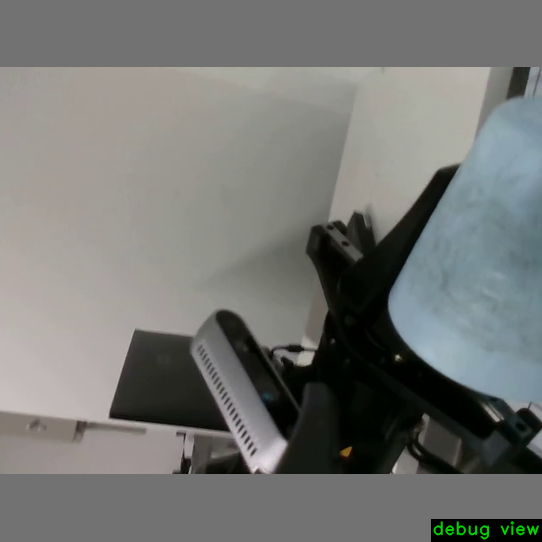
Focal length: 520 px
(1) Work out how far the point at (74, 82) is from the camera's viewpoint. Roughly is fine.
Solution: 1.3 m.
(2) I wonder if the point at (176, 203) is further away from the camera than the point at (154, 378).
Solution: Yes.
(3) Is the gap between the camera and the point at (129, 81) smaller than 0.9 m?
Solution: No.
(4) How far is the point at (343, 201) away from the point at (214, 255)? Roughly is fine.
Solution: 0.4 m.
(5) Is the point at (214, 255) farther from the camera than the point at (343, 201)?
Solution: Yes.
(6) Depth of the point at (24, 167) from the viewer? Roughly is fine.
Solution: 1.3 m.
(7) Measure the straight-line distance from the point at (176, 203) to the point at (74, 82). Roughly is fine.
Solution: 0.4 m.
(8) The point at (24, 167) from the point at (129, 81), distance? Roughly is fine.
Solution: 0.3 m.
